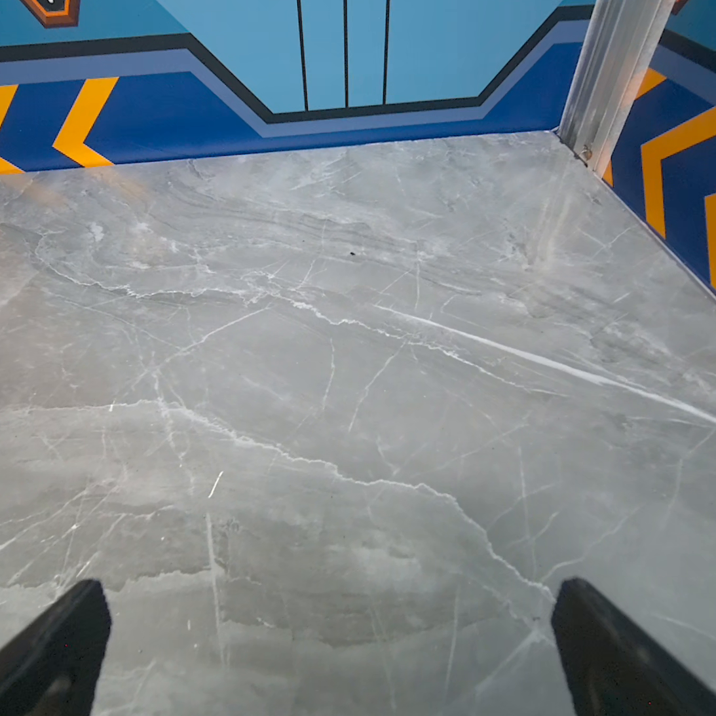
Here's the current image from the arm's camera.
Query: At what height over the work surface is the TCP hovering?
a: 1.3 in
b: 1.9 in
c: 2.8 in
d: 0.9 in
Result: c
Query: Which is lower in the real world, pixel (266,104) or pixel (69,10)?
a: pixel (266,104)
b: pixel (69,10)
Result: a
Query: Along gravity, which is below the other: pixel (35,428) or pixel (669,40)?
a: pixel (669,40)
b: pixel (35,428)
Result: b
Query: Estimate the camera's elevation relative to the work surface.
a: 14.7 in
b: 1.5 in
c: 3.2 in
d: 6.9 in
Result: d
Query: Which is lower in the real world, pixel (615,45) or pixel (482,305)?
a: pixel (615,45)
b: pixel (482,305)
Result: b
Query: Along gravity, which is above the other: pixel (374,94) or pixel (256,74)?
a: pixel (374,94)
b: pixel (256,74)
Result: b
